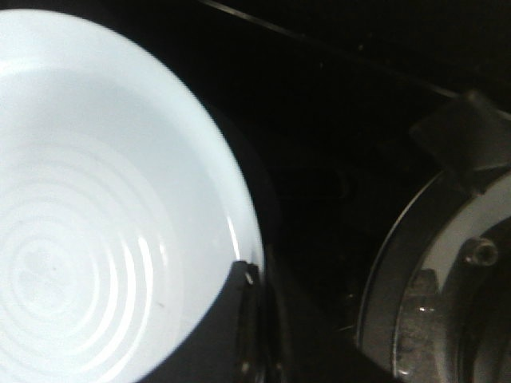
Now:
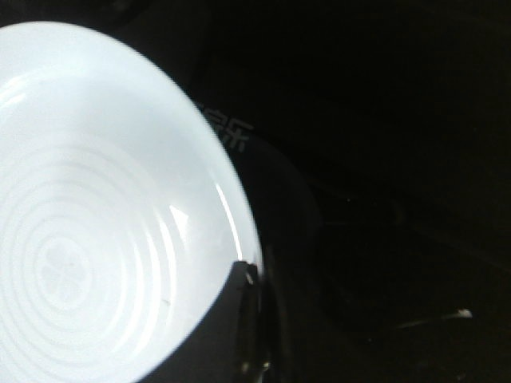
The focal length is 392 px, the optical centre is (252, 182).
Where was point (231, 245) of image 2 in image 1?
moved
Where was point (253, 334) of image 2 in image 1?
on the gripper
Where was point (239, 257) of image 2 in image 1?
moved
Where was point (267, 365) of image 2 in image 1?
on the gripper
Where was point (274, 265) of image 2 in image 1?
on the gripper
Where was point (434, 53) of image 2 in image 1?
hidden
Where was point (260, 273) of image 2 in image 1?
on the gripper
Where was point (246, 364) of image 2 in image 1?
on the gripper
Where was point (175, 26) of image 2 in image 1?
out of view
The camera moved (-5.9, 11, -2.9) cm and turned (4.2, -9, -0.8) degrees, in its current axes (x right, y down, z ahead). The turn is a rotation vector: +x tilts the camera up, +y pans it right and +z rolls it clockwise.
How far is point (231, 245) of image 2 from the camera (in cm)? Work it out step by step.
Match in image 1: it moved, so can't triangulate
Estimated depth ≈ 13.4 cm
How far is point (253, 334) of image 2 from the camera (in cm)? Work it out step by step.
Match in image 1: it moves with the camera, so can't triangulate
Estimated depth ≈ 7.5 cm
